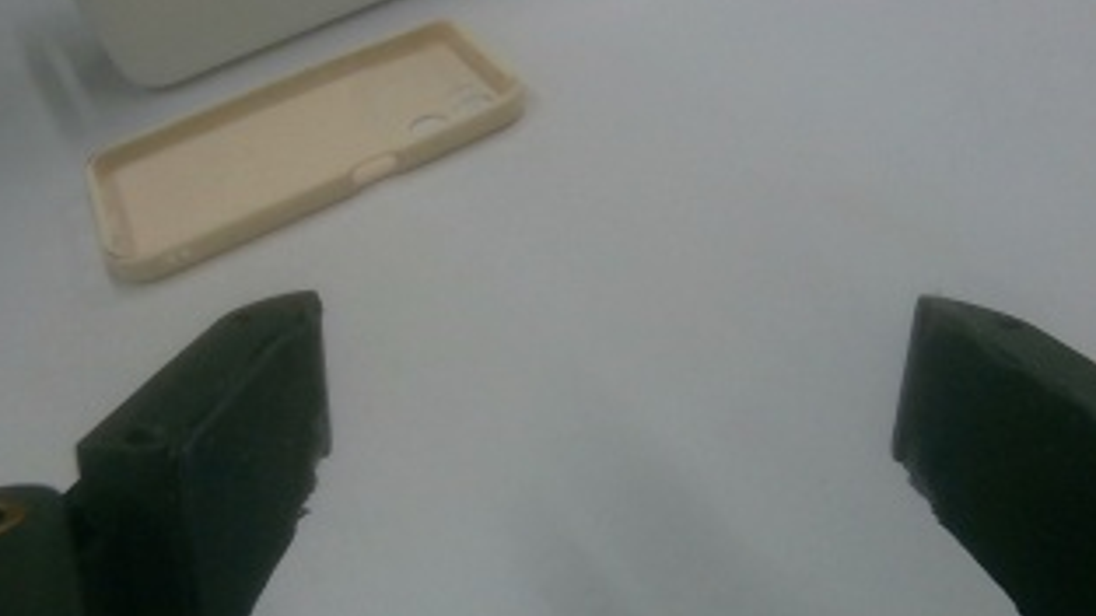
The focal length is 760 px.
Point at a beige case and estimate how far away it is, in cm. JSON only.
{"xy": [204, 183], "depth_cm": 29.4}
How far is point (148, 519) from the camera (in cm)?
6.4
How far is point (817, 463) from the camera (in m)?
0.194
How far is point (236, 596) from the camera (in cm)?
7.1
